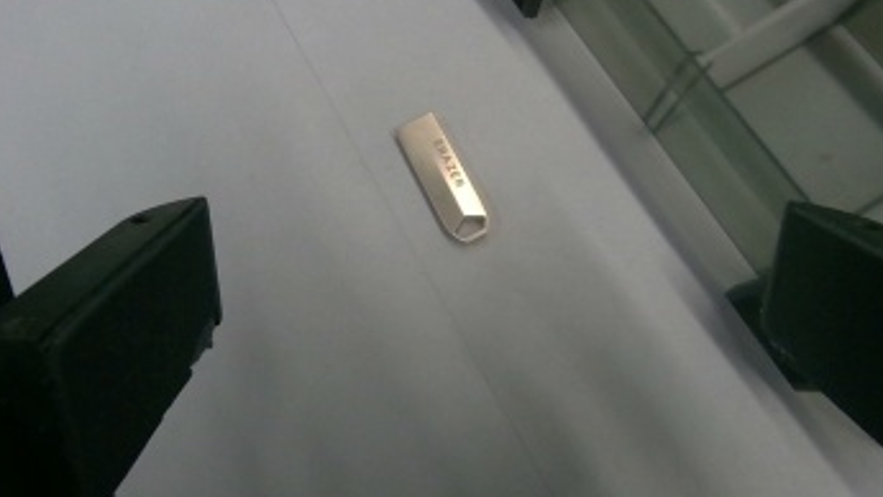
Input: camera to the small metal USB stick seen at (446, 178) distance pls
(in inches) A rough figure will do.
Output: 6 inches.
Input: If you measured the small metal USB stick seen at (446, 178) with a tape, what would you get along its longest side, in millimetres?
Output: 39 millimetres.
